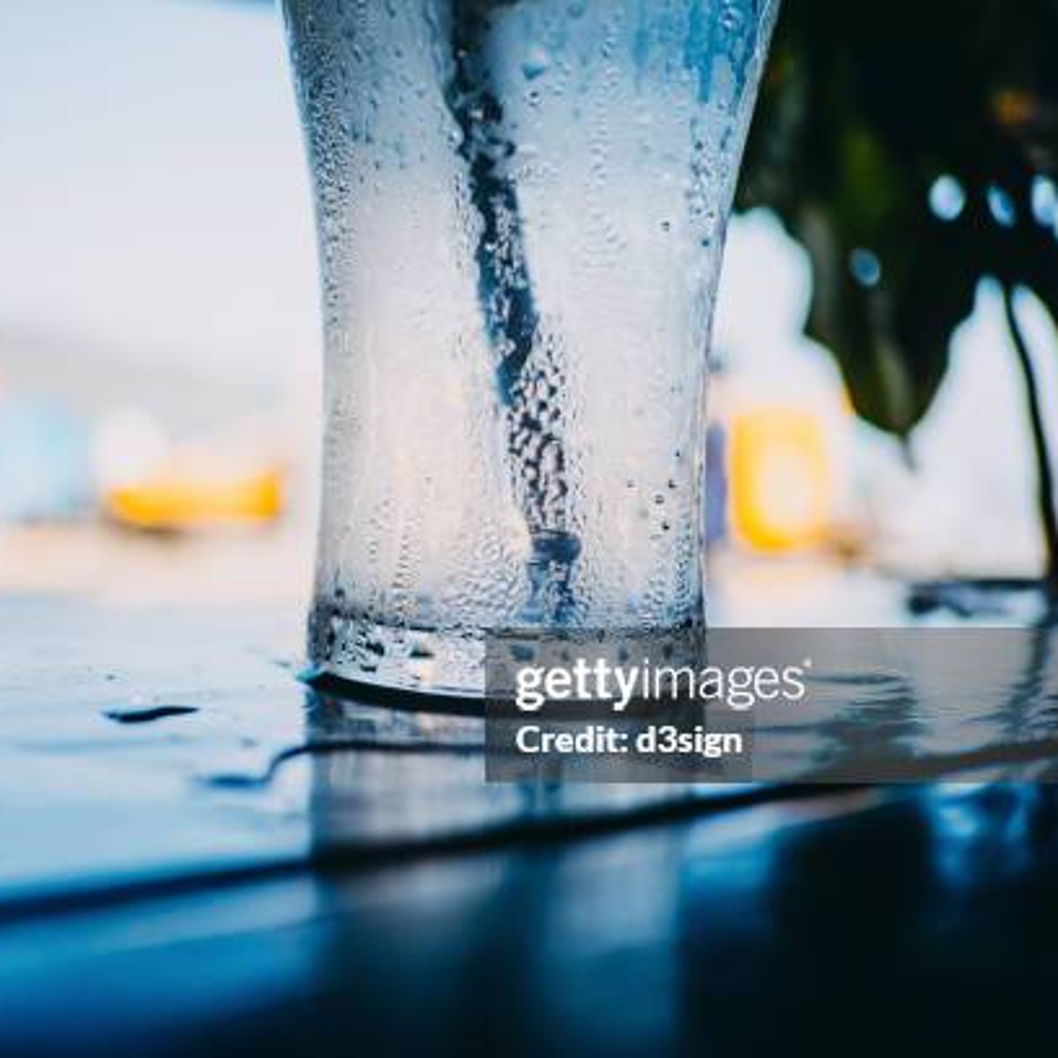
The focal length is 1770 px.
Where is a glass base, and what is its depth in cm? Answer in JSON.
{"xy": [465, 652], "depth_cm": 27.8}
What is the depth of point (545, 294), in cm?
27.8
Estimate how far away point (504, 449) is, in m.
0.28
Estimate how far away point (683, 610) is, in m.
0.28
